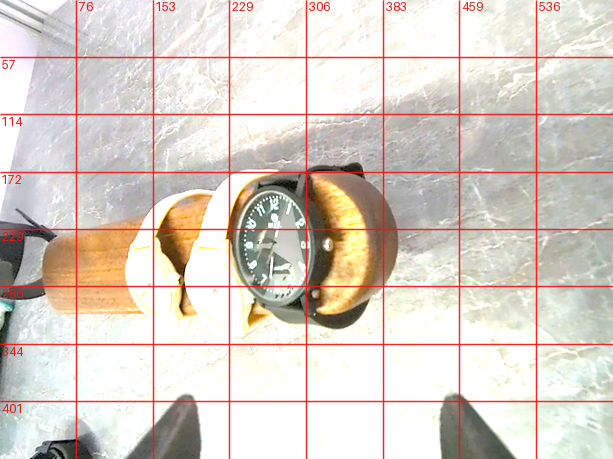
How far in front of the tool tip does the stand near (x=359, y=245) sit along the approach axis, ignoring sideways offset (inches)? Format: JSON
{"result_in": 2.0}
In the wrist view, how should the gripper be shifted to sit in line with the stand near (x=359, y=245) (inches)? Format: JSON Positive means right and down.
{"right_in": 0.5, "down_in": -0.6}
